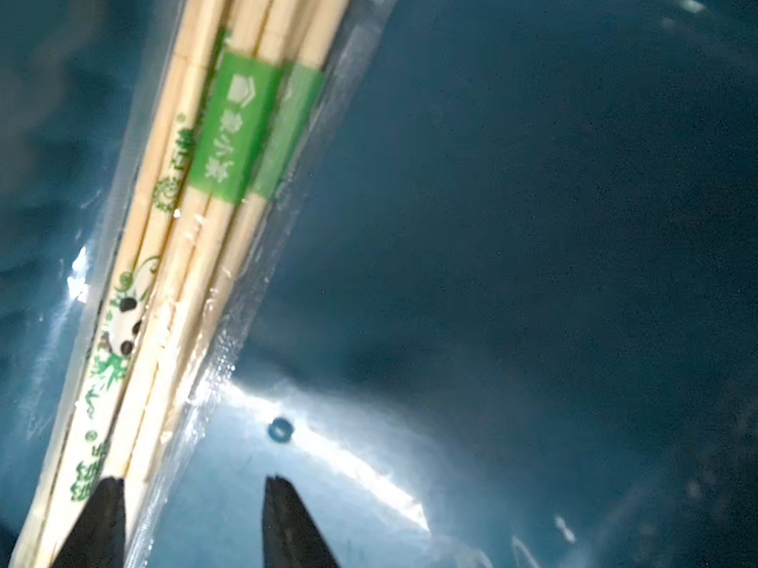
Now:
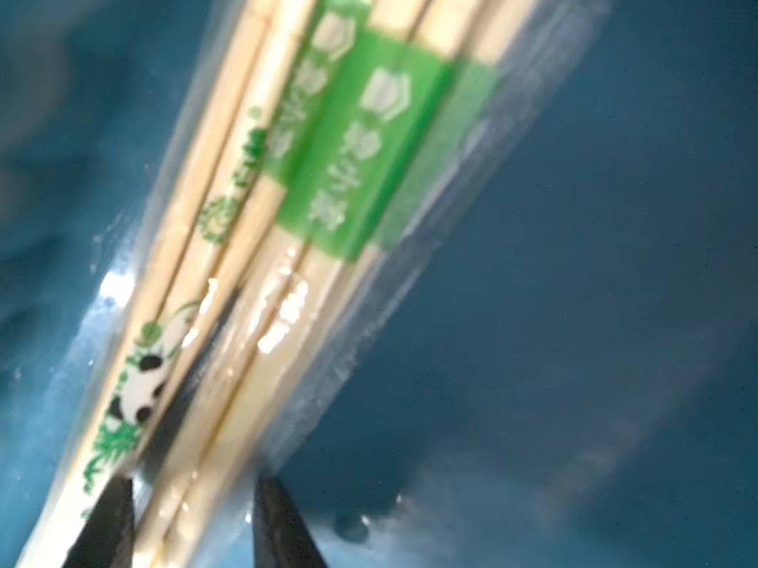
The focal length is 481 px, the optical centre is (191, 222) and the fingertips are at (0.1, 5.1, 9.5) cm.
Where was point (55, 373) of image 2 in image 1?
[58, 317]
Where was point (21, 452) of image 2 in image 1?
[31, 385]
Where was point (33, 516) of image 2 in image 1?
[42, 444]
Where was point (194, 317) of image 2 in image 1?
[157, 268]
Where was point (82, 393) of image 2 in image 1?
[78, 333]
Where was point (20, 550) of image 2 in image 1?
[33, 482]
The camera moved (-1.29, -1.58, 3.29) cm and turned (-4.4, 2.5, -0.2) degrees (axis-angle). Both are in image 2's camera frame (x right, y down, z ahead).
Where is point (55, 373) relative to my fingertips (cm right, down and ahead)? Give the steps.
Same point in image 1: (58, 317)
Lens distortion: small
With the camera's turn undone = (58, 317) rotated by (4.4, -2.5, 0.2) degrees = (37, 280)
Shift in y = 280 - 373 = -93 px
Pixels from centre = 280 - 222 = 58 px
Depth = (focal length · move down - pixels from centre · move ahead) / shift = (481 · (-1.58) - 58 · 3.29) / (-93) = (-759.98 - 190.82) / (-93) = -950.8 / (-93) = 10.2 cm
Right of the camera ≈ -2.9 cm
Down from the camera ≈ 3.0 cm
From the fingertips = (right, down, depth) - fingertips = (-2.9, 3.0, 10.2) - (0.1, 5.1, 9.5) = (-3.0, -2.1, 0.7) cm
Between the fingers? no
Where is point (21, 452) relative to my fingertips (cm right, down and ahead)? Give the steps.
Same point in image 1: (31, 385)
Lens distortion: small
With the camera's turn undone = (31, 385) rotated by (4.4, -2.5, 0.2) degrees = (11, 346)
Shift in y = 346 - 452 = -106 px
Pixels from centre = 346 - 222 = 124 px
Depth = (focal length · move down - pixels from centre · move ahead) / shift = (481 · (-1.58) - 124 · 3.29) / (-106) = (-759.98 - 407.96) / (-106) = -1167.94 / (-106) = 11.0 cm
Right of the camera ≈ -3.9 cm
Down from the camera ≈ 4.9 cm
From the fingertips = (right, down, depth) - fingertips = (-3.9, 4.9, 11.0) - (0.1, 5.1, 9.5) = (-4.0, -0.2, 1.5) cm
Between the fingers? maybe
